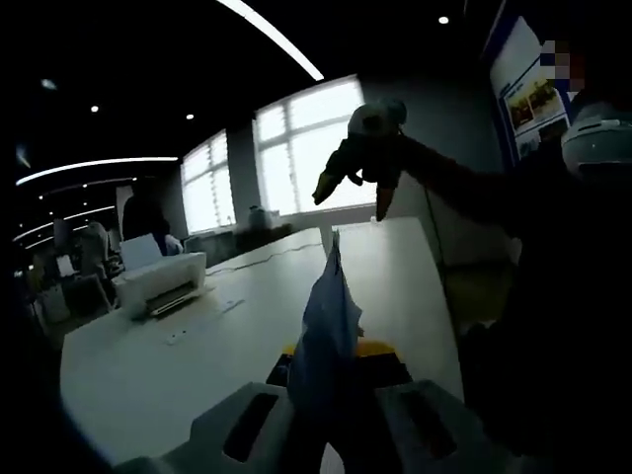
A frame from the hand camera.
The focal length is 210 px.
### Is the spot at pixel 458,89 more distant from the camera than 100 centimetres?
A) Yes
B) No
A) Yes

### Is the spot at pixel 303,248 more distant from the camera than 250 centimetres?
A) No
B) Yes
A) No

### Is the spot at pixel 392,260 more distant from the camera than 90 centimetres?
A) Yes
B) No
B) No

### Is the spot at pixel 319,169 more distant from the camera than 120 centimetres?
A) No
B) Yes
B) Yes

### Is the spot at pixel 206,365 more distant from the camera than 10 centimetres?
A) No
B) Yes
B) Yes

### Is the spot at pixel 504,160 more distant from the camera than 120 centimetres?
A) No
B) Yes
B) Yes

